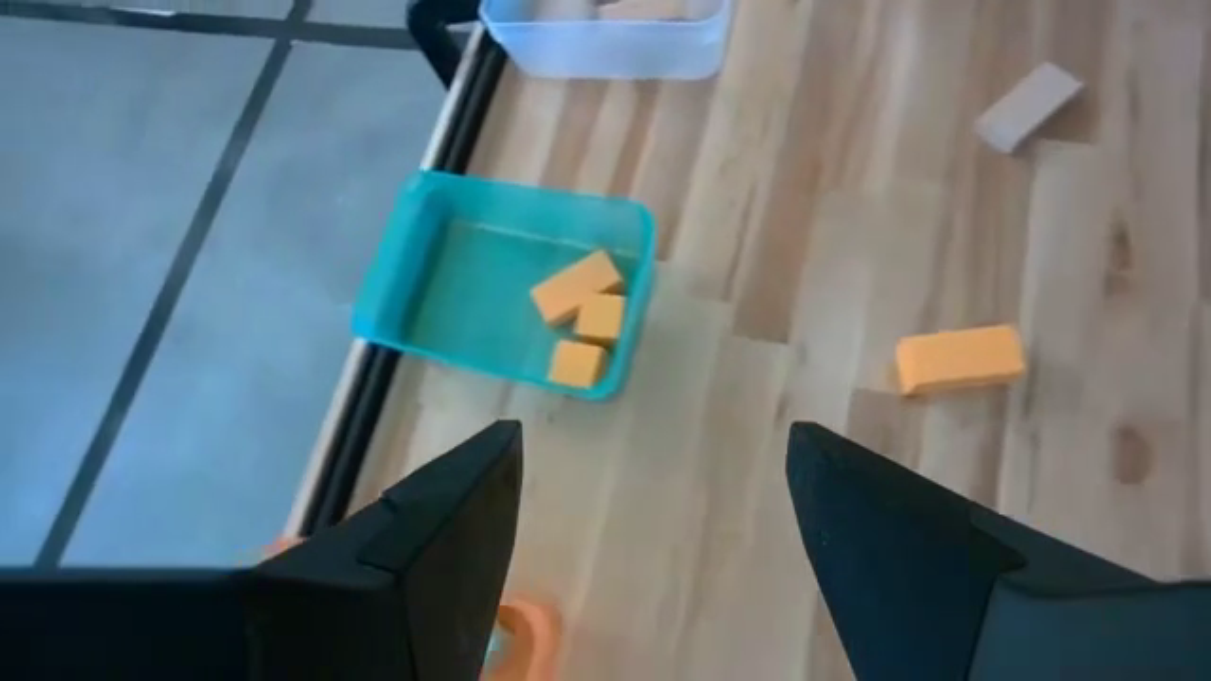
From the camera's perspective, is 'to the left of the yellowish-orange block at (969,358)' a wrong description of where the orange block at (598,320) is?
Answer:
No
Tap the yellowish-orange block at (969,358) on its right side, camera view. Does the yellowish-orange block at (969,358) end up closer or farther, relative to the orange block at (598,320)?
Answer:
Closer
